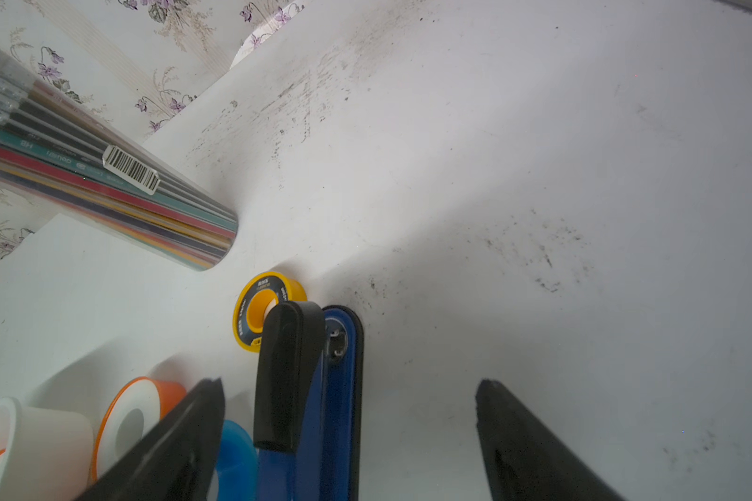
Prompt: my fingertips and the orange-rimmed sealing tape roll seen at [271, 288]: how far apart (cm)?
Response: About 14.6 centimeters straight-line.

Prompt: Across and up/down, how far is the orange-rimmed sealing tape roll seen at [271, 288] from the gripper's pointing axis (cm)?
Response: It's 5.3 centimeters to the left and 5.9 centimeters down in the gripper's frame.

